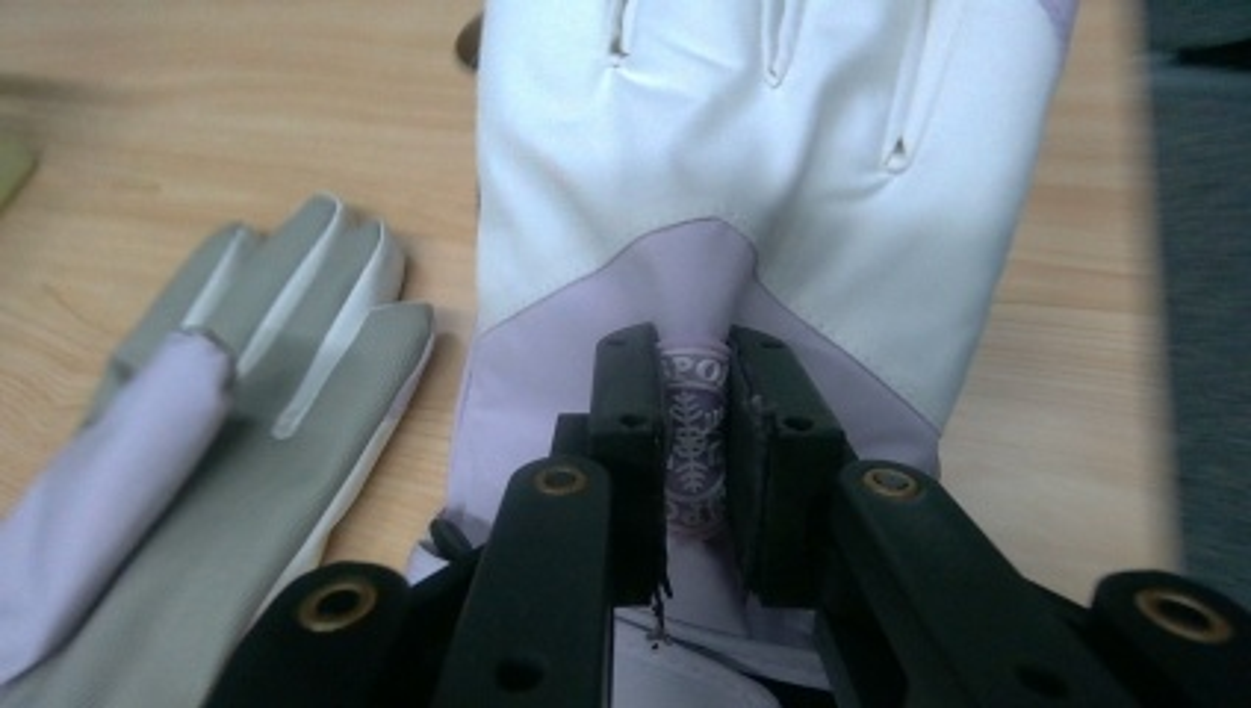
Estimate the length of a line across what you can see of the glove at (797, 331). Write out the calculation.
Actual size ≈ 8.8 cm
Endpoints: (482, 308), (976, 345)
Size in pixels = √((976 - 482)² + (345 - 308)²) = 495 px
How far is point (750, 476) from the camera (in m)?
0.080
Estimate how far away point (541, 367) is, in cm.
11.0
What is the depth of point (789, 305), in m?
0.110
